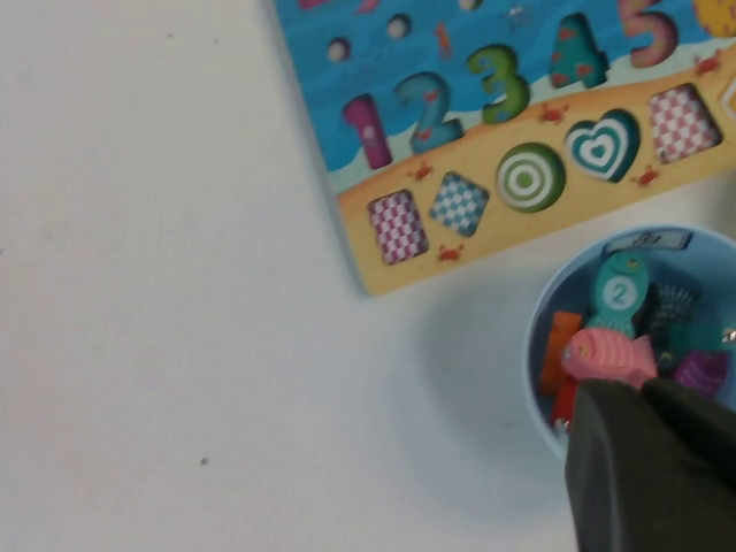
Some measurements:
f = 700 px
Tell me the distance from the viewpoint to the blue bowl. The distance from the camera to the blue bowl comes out to 13.5 inches.
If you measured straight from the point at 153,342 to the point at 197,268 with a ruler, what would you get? The distance separating the point at 153,342 and the point at 197,268 is roughly 1.8 inches.
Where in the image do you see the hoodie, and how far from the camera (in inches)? I can't see the hoodie here.
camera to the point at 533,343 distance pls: The point at 533,343 appears at a camera distance of 13.8 inches.
